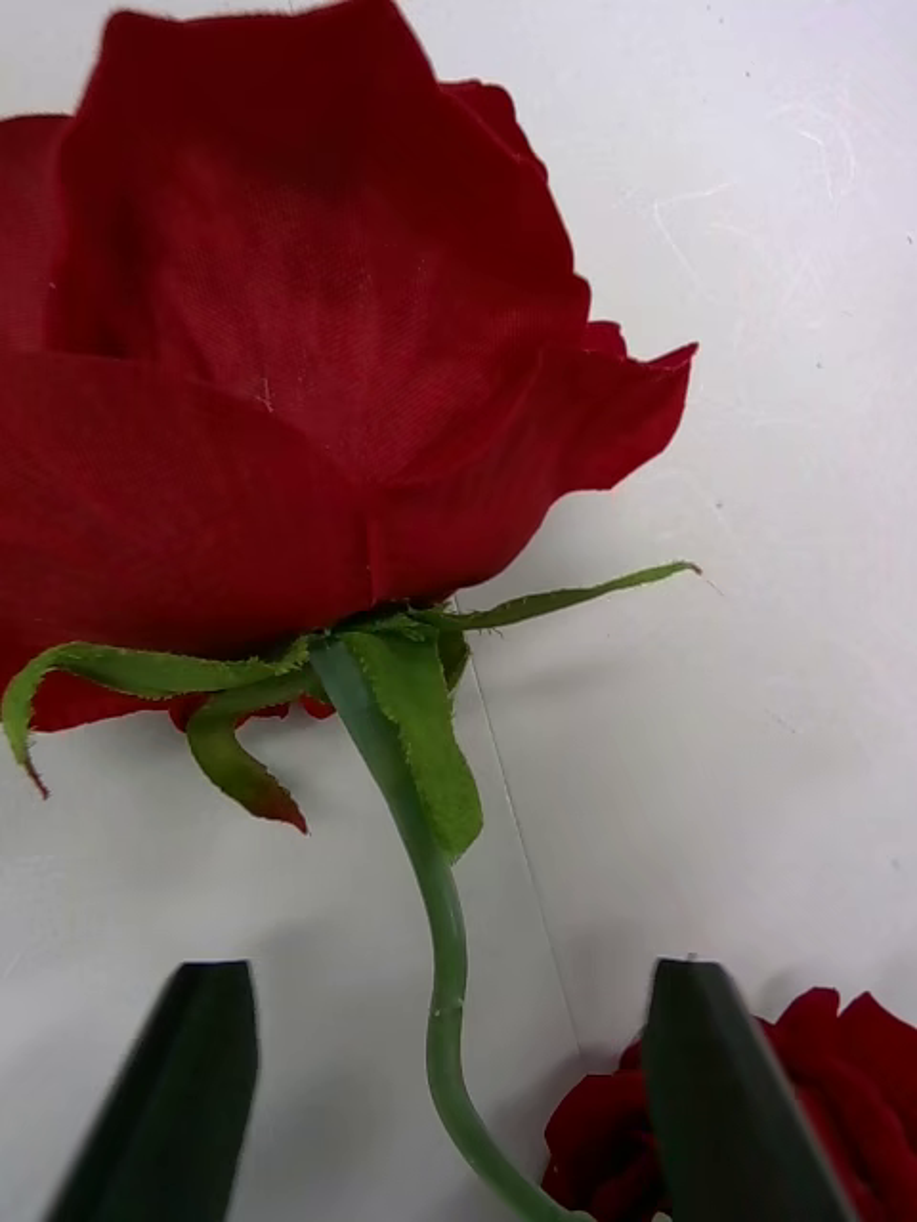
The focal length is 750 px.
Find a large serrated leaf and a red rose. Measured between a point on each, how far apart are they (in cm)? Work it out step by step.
Large serrated leaf: pixel (553, 600), depth ≈ 15.1 cm
Red rose: pixel (239, 337), depth ≈ 6.8 cm
Gap across the image ≈ 4.5 cm
Depth gap = 15.1 − 6.8 = 8.3 cm
Straight-line distance = √(gap across the image² + depth gap²) = √(4.5² + 8.3²) = 9.4 cm
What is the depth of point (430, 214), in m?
0.072
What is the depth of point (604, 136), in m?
0.161
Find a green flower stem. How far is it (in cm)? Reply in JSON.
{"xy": [373, 736], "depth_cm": 10.3}
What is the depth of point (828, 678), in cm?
18.7
